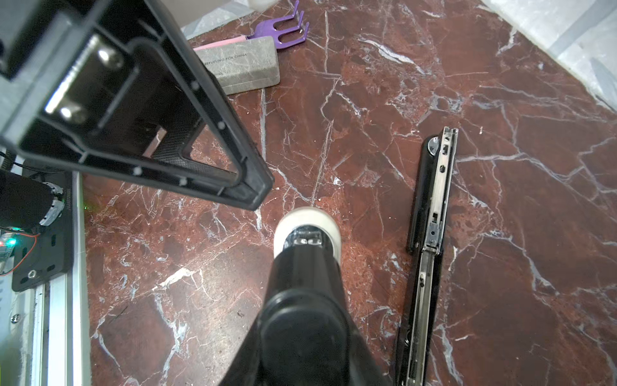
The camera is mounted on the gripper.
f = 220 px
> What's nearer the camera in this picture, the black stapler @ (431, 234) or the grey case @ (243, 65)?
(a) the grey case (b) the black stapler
b
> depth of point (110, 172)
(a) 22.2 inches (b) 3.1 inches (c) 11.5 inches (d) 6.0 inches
b
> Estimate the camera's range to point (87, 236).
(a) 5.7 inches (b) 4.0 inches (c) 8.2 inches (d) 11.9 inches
d
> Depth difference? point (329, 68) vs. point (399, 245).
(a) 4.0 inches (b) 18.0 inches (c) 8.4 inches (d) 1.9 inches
a
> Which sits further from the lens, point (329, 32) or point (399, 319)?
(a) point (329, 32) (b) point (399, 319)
a
